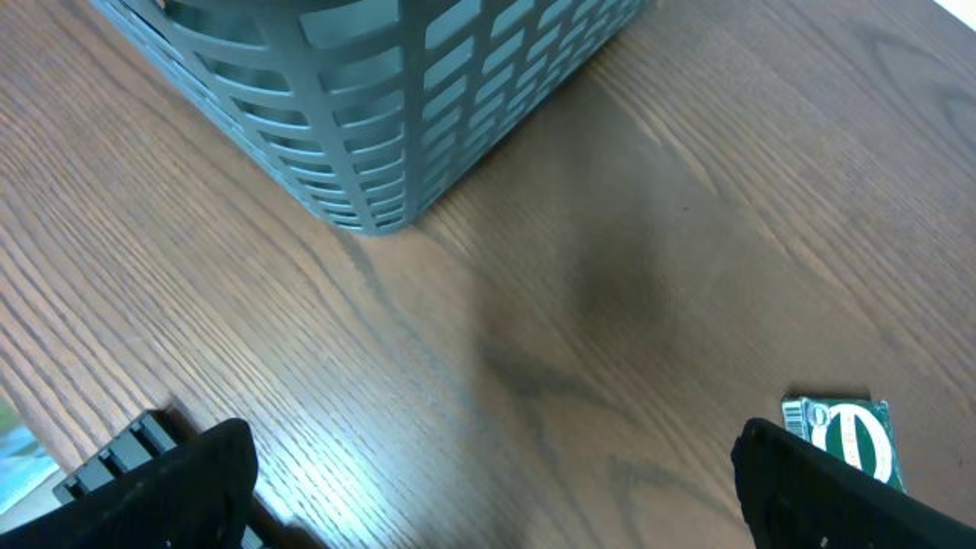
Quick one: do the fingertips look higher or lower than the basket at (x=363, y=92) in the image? lower
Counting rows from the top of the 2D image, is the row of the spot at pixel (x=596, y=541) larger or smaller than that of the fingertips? larger
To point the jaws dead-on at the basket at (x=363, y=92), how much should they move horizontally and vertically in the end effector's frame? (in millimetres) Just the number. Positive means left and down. [+41, -55]
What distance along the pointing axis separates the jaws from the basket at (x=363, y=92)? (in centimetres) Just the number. 10.0
